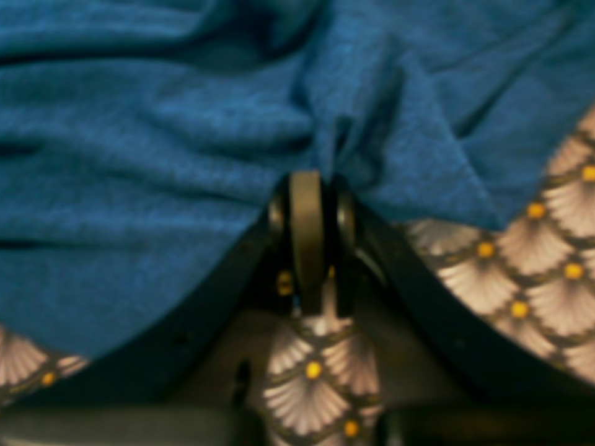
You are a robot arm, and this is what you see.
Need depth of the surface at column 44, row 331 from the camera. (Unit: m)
Somewhere near 0.127 m.
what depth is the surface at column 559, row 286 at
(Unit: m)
It's roughly 0.127 m from the lens.
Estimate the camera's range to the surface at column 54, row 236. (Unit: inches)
Somewhere near 5.0 in.
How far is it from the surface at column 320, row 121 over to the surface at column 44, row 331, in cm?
Best guess: 12.3 cm.
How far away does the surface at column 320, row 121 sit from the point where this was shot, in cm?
Estimated at 11.4 cm.
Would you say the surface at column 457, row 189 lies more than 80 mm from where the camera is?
yes
